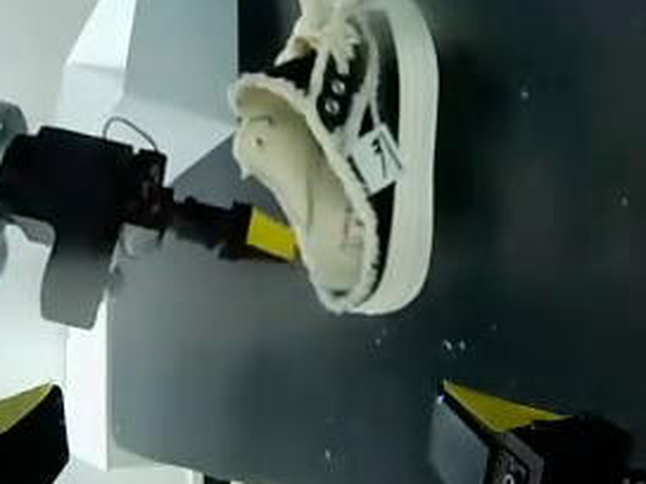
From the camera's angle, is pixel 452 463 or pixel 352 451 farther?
pixel 352 451

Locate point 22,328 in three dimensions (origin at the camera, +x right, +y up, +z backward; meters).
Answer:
(-0.953, -0.292, -1.392)

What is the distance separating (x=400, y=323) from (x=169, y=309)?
14.34 inches

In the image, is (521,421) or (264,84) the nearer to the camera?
(521,421)

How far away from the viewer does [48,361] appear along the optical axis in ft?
4.705

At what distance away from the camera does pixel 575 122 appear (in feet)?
0.853

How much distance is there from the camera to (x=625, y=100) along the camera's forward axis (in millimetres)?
236

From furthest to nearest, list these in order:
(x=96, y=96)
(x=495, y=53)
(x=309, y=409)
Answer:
(x=96, y=96) → (x=309, y=409) → (x=495, y=53)

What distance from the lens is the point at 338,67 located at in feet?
1.012

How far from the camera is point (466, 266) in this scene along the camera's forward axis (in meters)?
0.307

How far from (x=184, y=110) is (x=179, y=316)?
0.248 meters

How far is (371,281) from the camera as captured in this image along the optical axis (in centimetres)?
31.1

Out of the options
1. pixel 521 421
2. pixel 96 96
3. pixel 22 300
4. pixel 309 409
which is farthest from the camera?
pixel 22 300

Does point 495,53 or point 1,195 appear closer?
point 1,195

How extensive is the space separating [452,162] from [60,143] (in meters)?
0.250

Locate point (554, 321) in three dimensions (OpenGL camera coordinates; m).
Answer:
(0.130, -0.044, -0.257)

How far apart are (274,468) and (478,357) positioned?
0.737 feet

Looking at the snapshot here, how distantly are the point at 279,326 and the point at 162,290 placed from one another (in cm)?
25.5

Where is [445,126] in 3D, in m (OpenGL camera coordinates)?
(0.085, 0.078, -0.334)

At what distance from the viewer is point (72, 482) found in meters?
1.408

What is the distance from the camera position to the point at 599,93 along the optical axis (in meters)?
0.248

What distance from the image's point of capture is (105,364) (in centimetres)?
117.4

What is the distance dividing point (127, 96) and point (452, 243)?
1.122 feet
